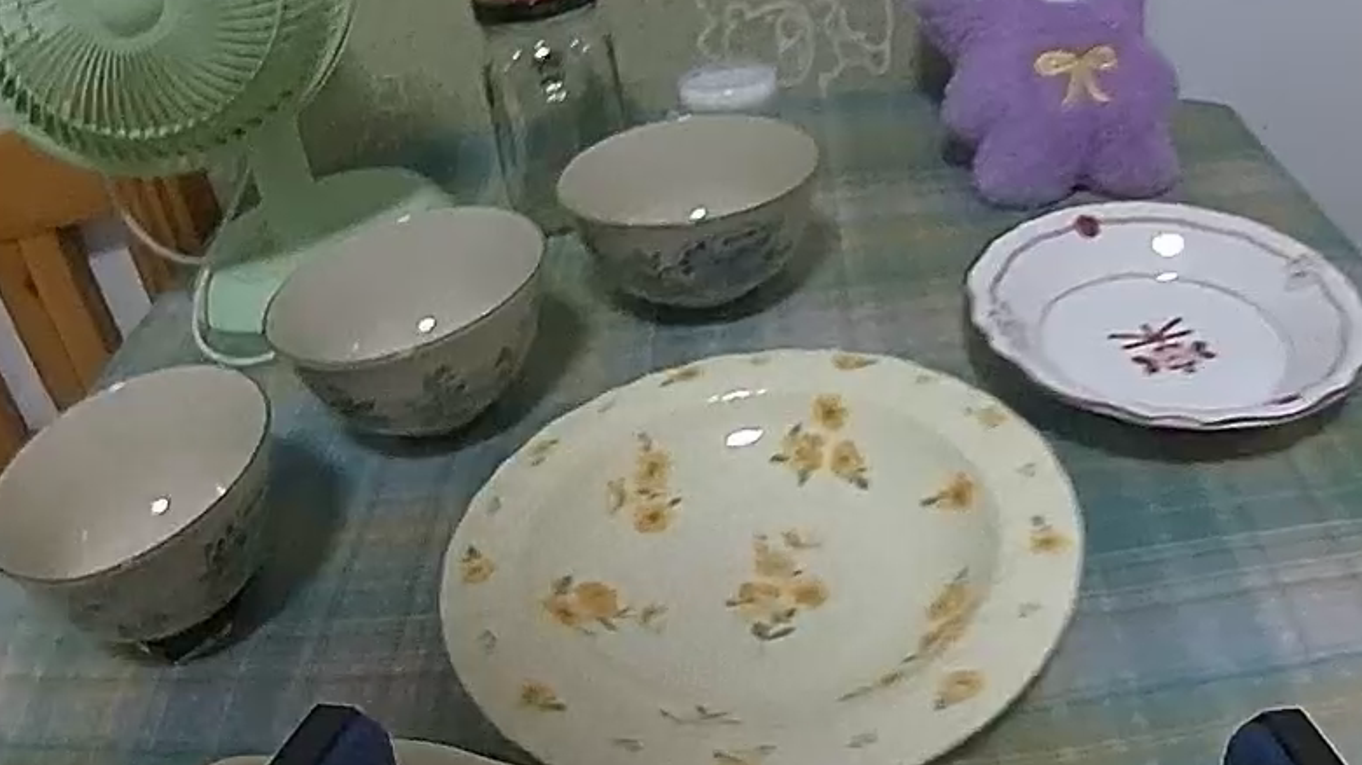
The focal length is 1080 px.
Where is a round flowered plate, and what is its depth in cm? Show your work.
Position in the image: (779, 575)
Edges: (443, 612), (1079, 548)
Apparent size = √((1079 - 443)² + (612 - 548)²) = 639 px
Real size ≈ 20.1 cm
Distance = focal length · real size / apparent size = 1080 · 20.1 / 639 = 34.0 cm
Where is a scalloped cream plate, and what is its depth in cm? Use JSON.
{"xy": [1158, 315], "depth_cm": 47.2}
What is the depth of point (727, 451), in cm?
40.8
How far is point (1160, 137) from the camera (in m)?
0.566
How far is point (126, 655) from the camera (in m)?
0.359
